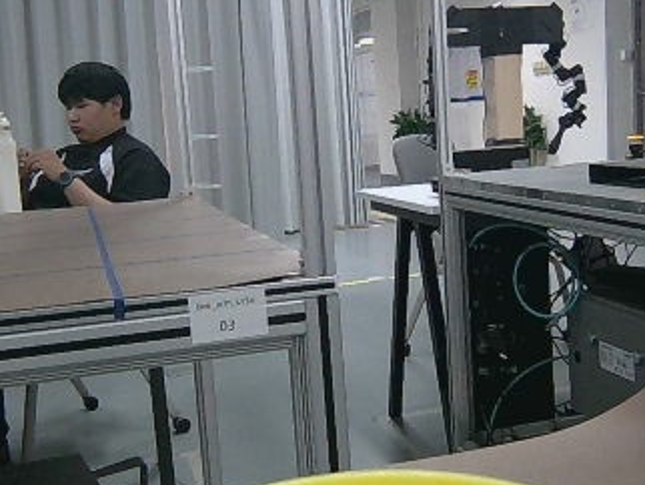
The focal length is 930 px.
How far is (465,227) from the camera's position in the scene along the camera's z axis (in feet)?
7.390

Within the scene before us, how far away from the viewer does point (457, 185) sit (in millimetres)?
2153

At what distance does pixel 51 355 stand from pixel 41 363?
0.012 m

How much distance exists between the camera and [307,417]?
1.028 meters

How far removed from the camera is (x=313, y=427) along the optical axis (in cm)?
102.8

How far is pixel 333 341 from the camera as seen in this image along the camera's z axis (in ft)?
3.358

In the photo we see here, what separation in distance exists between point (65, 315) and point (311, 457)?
1.015 ft

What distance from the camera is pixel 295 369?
3.369 feet

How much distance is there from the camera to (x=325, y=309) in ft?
3.328

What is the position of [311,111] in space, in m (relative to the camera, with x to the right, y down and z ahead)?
(-0.011, -0.139, 0.986)

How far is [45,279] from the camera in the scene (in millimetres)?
1114

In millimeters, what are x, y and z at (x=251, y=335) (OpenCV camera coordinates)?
(-75, 99, 991)

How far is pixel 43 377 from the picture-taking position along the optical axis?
93.9 cm

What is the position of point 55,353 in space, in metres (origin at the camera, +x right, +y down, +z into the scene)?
(-0.264, 0.110, 0.930)
